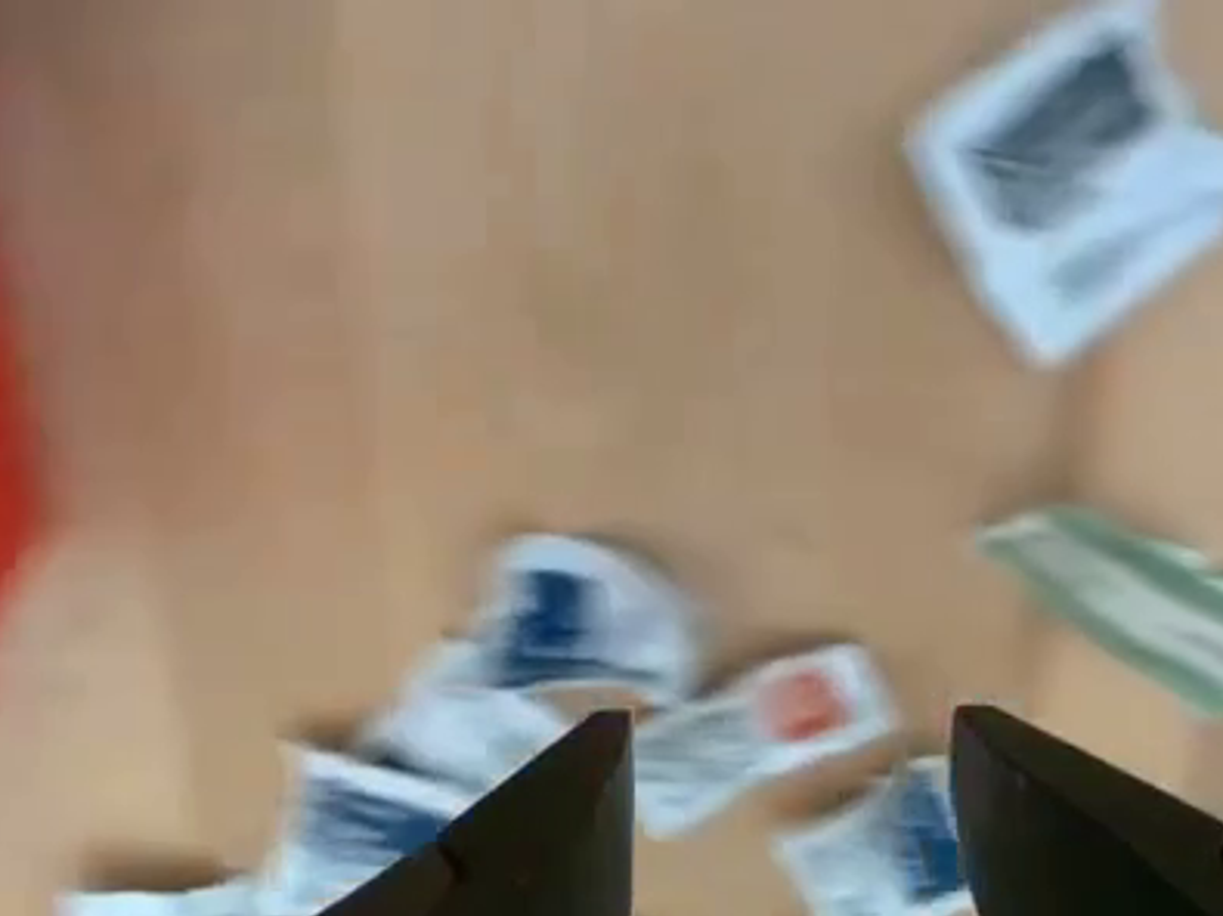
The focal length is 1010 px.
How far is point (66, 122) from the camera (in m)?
0.17
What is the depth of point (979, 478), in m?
0.21
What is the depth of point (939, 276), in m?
0.19
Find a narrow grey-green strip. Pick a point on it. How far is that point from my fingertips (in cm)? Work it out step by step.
Where the fingertips would meet: at (785, 742), depth ≈ 11.0 cm
Narrow grey-green strip: at (1150, 608), depth ≈ 22.0 cm
Ahead = object depth - fingertip depth = 22.0 - 11.0 = 11.0 cm
Right of the fingertips ≈ 9.1 cm
Down from the fingertips ≈ -1.0 cm
Total distance = sqrt(ahead^2 + right^2 + down^2) = sqrt(11.0^2 + 9.1^2 + (-1.0)^2) = 14.3 cm
